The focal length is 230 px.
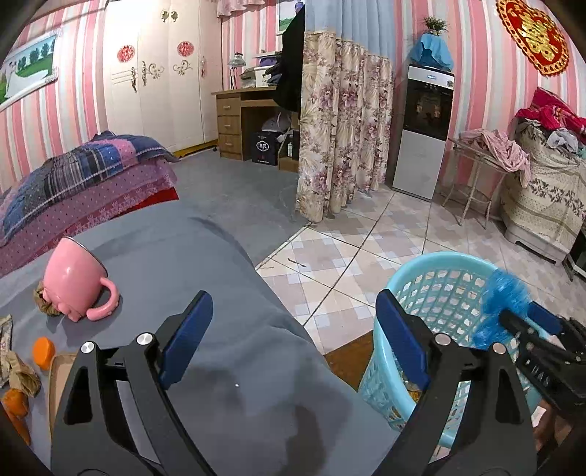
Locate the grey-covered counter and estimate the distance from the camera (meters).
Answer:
(205, 264), 0.245 meters

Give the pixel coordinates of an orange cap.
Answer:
(44,352)

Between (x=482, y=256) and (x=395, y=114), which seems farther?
(x=395, y=114)

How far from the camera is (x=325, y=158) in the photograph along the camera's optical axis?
955mm

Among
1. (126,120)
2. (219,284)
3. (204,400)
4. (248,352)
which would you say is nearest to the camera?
(204,400)

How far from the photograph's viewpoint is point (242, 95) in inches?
71.34

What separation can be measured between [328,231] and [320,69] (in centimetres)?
79.3

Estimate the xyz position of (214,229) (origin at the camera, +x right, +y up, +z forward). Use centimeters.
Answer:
(-11.0, 0.5, 30.5)

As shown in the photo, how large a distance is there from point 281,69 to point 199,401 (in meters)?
1.861

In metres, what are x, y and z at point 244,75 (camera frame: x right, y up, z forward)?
(-0.532, 1.753, 2.036)

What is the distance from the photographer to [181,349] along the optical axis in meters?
0.074

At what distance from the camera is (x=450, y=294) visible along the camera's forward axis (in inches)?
10.77

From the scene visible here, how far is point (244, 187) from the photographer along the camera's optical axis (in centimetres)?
163.8

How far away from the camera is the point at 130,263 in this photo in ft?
0.763

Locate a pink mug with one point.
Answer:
[77,278]

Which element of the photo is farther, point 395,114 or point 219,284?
point 395,114

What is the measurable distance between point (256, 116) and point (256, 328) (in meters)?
2.240

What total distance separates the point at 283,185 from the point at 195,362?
5.212 feet

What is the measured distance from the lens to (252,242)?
1100 millimetres

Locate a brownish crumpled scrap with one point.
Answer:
[43, 304]

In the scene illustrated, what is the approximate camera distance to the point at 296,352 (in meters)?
0.169
